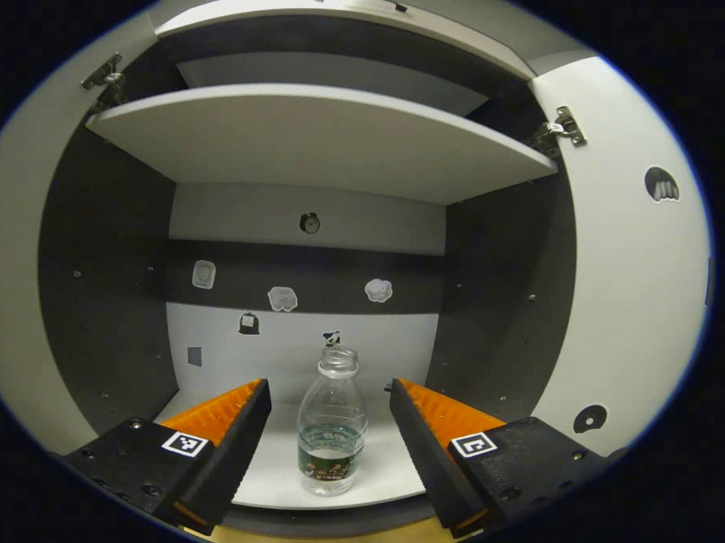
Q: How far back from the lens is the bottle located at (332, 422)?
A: 16.3 cm from the camera.
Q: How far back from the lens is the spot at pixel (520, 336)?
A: 24.8 cm from the camera.
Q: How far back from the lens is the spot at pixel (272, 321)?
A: 35.2 cm from the camera.
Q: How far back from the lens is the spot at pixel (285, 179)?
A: 32.5 cm from the camera.
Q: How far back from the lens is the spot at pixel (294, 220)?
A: 35.5 cm from the camera.
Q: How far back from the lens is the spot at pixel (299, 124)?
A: 18.0 cm from the camera.
